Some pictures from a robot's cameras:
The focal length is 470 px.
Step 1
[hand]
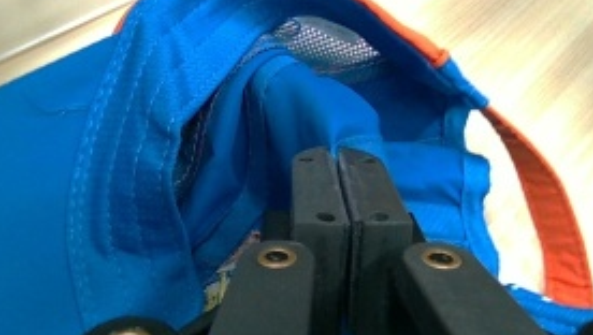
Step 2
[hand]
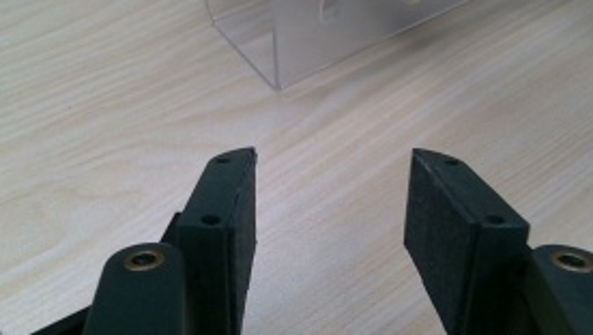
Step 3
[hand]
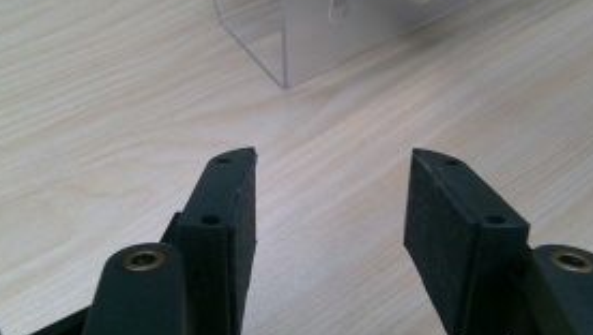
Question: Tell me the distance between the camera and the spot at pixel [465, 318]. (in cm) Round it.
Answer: From the lens, the spot at pixel [465, 318] is about 8cm away.

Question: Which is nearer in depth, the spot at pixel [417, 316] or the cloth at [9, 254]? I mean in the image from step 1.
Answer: Of the spot at pixel [417, 316] and the cloth at [9, 254], the one in front from the camera's view is the spot at pixel [417, 316].

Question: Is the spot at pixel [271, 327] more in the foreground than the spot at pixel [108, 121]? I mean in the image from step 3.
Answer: yes

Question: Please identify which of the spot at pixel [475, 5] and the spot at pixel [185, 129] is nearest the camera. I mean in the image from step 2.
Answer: Of the spot at pixel [475, 5] and the spot at pixel [185, 129], the lower depth value goes to the spot at pixel [185, 129].

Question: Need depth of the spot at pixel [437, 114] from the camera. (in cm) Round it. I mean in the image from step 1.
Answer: Seen from the camera, the spot at pixel [437, 114] lies at a depth of 15cm.

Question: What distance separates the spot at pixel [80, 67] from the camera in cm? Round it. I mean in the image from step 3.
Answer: From where the picture was taken, the spot at pixel [80, 67] is about 23cm away.

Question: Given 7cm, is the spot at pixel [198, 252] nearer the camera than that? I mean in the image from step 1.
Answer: no

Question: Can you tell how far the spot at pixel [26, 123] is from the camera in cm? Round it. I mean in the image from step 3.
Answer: The camera is separated from the spot at pixel [26, 123] by 20cm.

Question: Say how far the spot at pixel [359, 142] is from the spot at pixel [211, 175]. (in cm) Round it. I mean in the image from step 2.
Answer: Between the spot at pixel [359, 142] and the spot at pixel [211, 175], the distance is 11cm.

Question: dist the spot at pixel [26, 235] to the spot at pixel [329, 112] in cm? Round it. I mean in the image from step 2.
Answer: distance from the spot at pixel [26, 235] to the spot at pixel [329, 112] is roughly 13cm

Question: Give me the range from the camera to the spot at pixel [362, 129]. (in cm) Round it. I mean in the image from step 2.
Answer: The spot at pixel [362, 129] has a depth from the camera of 20cm.

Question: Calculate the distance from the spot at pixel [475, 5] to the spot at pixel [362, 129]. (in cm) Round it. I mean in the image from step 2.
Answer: The 3D distance between the spot at pixel [475, 5] and the spot at pixel [362, 129] comes to 12cm.

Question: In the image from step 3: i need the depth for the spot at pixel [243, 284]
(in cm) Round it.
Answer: The spot at pixel [243, 284] sits 9cm from the camera.

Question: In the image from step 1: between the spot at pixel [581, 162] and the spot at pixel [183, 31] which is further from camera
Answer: Of the spot at pixel [581, 162] and the spot at pixel [183, 31], the camera is farther from the spot at pixel [581, 162].

